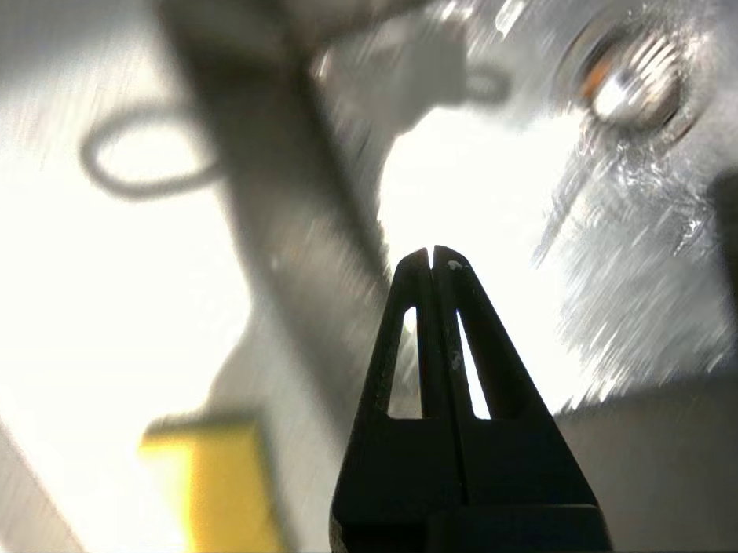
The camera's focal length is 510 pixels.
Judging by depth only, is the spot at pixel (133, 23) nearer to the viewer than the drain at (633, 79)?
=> yes
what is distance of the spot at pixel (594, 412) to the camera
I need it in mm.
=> 458 millimetres
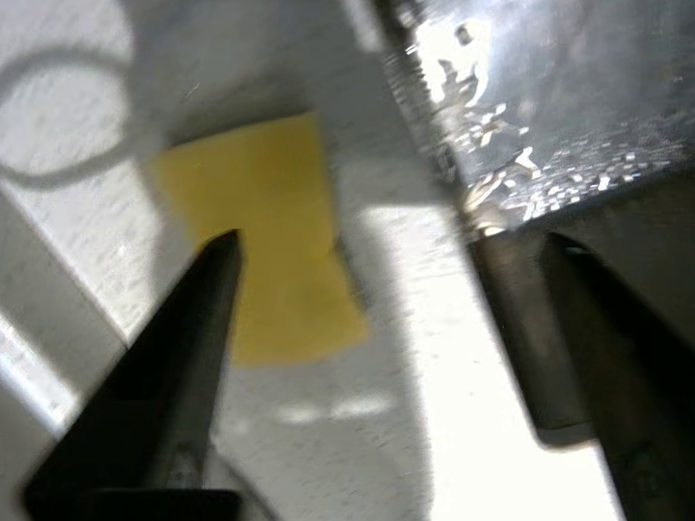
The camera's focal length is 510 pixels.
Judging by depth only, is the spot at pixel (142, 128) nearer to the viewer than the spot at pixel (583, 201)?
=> yes
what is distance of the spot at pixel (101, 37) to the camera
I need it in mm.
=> 176 millimetres
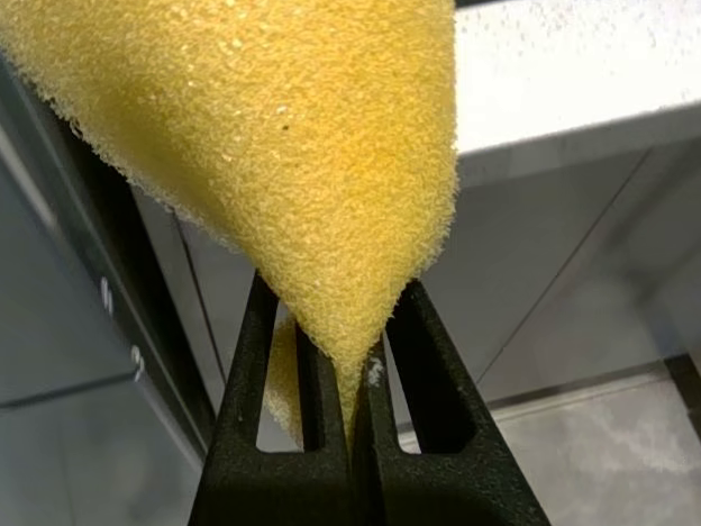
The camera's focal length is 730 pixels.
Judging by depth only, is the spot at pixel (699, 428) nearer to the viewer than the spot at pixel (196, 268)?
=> no
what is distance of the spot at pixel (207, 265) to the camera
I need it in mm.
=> 451 millimetres
